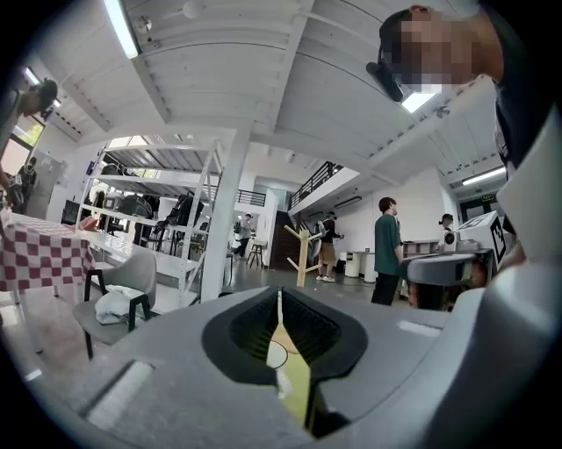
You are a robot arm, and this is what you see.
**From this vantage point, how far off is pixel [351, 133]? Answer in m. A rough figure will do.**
2.0 m

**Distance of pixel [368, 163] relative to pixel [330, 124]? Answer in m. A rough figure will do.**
1.4 m

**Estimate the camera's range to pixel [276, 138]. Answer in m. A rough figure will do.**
2.1 m

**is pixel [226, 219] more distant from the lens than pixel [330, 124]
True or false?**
false

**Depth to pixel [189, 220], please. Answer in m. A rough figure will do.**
1.1 m

